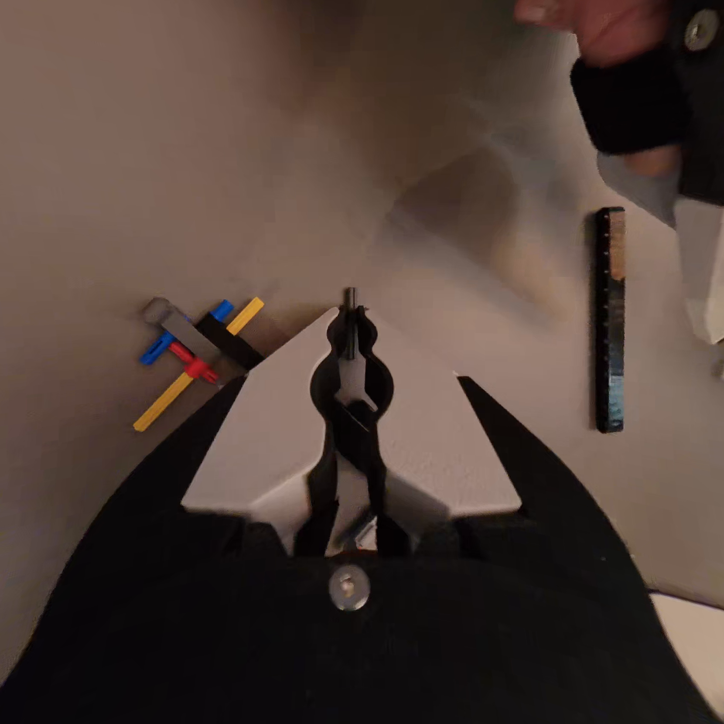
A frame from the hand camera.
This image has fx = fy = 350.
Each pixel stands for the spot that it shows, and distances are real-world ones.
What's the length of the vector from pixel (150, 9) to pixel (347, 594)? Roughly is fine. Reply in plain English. About 202 mm, straight-line.
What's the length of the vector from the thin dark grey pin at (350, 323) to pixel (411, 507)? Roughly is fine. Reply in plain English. About 69 mm, straight-line.
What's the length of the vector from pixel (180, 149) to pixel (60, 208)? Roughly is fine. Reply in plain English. About 53 mm, straight-line.
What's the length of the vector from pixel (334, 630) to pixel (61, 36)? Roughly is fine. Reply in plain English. About 209 mm, straight-line.
